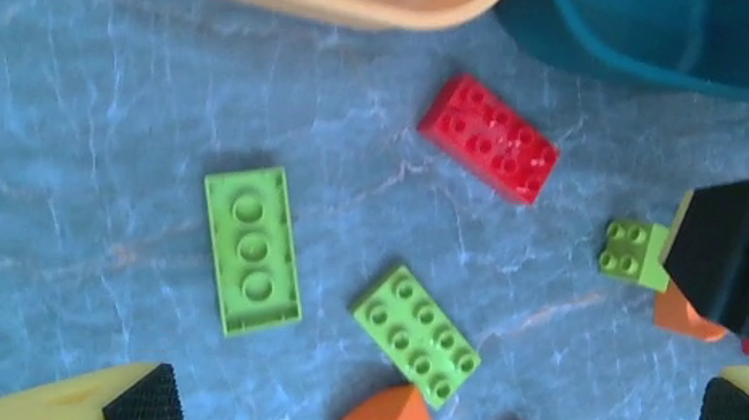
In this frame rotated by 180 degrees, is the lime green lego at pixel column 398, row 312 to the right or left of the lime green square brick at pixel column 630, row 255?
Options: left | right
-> right
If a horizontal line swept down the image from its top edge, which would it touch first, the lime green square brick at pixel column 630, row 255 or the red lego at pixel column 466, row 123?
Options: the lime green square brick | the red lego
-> the red lego
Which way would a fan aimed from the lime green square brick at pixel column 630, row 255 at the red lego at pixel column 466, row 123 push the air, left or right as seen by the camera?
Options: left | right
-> left
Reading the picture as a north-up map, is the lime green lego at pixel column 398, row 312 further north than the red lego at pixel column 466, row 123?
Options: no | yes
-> no
